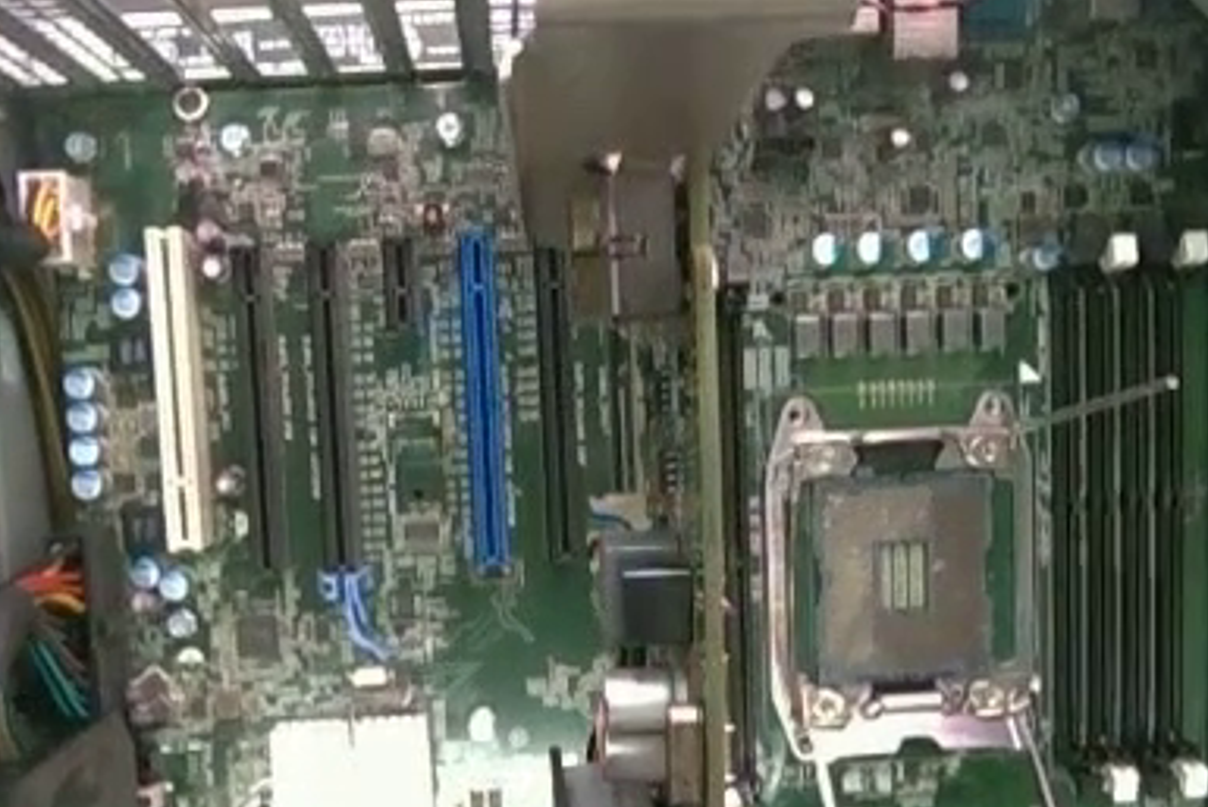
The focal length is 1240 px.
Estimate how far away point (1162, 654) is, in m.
0.35
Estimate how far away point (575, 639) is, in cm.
34.9
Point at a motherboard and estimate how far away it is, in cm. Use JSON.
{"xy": [368, 441], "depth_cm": 34.3}
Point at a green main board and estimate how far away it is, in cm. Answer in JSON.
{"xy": [321, 183], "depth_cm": 33.7}
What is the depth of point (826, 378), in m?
0.35
